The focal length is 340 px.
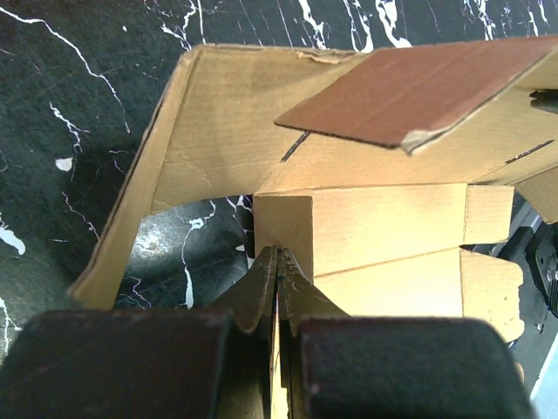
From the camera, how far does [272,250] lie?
0.14 metres

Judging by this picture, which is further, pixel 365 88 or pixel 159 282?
pixel 159 282

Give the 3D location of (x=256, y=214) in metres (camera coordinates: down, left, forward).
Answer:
(0.001, 0.012, 0.168)

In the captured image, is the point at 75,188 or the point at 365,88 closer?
the point at 365,88

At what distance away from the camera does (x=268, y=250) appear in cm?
13.8

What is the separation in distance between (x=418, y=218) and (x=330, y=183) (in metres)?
0.08

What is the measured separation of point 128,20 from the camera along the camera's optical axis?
0.14m

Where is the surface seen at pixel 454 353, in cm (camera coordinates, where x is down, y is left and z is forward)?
(1.3, -1.6, 3.1)

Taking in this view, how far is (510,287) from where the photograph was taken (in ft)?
0.86

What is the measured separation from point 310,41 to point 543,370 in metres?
0.38

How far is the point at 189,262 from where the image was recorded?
0.508 ft

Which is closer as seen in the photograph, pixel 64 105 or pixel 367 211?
pixel 64 105

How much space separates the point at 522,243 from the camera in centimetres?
33.4

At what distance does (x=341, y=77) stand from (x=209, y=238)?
9.8 cm

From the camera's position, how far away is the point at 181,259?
6.02 inches

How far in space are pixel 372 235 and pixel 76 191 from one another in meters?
0.16

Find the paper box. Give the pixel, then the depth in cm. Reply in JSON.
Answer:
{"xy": [384, 227], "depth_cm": 21.4}

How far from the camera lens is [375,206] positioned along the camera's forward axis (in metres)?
0.21
